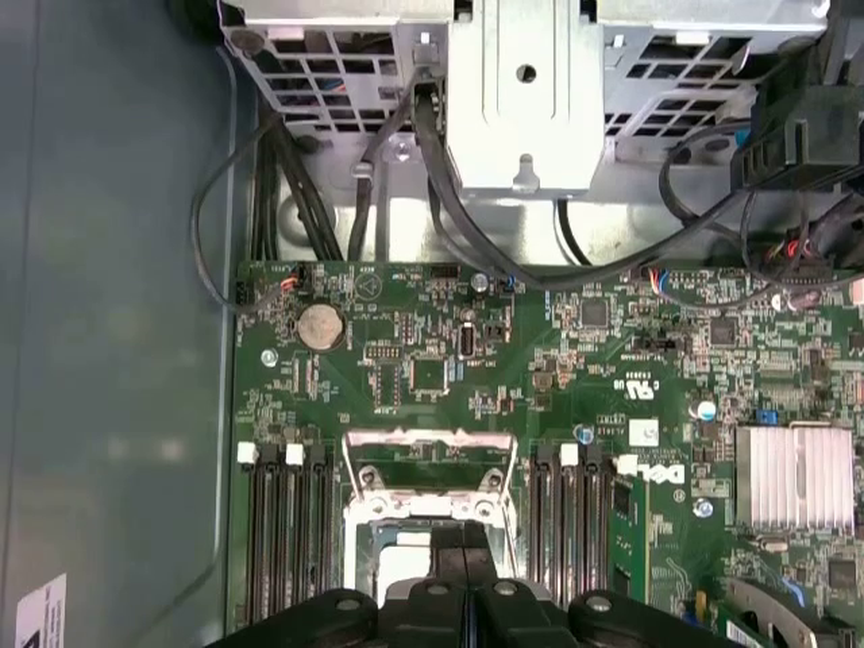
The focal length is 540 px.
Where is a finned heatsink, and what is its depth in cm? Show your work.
Position in the image: (797, 473)
Opposite edges: (793, 427), (795, 528)
Size in the image = sqrt((795 - 793)**2 + (528 - 427)**2) = 101 px
Actual size ~ 4.3 cm
Distance from the camera = focal length * actual size / size in the image = 540 * 4.3 / 101 = 23.0 cm
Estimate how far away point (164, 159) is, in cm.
18.4
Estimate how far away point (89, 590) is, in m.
0.148
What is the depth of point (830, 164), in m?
0.167
